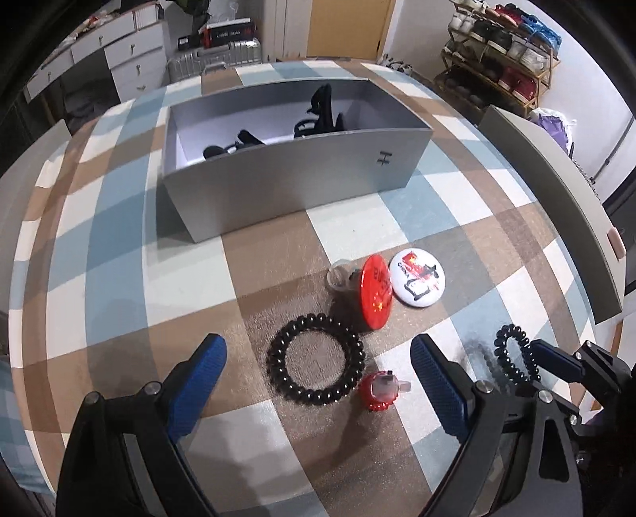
I want to know how far the point at 239,400 is from the camera. Report lengths in centimeters.
Answer:
Approx. 11.6 cm.
Say the depth of the point at 431,86. Report lengths in centimeters.
Answer:
Approx. 121.5 cm.
For this photo, is the point at 191,393 or the point at 376,275 closer to the camera?
Answer:
The point at 191,393.
Tell me which of the point at 476,370 and the point at 154,119 is more distant from the lens.
Answer:
The point at 154,119.
depth of the point at 236,199
Report lengths in centimeters.
Answer:
Approx. 13.6 cm.
